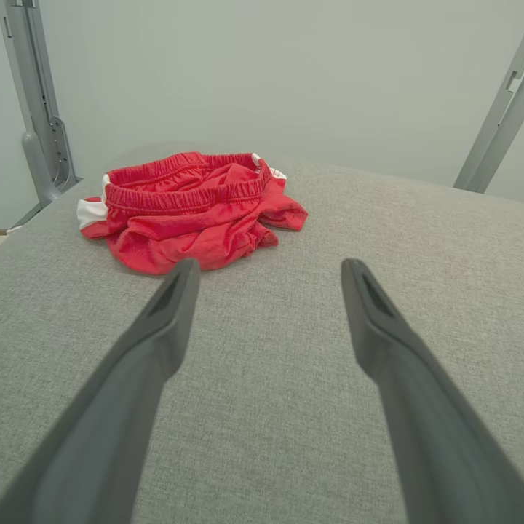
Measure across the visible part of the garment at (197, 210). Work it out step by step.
Real size: about 20.7 cm
Edges: (90, 238), (283, 189)
Size in the image = sqrt((283 - 90)^2 + (238 - 189)^2) = 199 px
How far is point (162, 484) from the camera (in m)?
0.20
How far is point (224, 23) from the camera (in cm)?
70.8
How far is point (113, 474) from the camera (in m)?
0.06
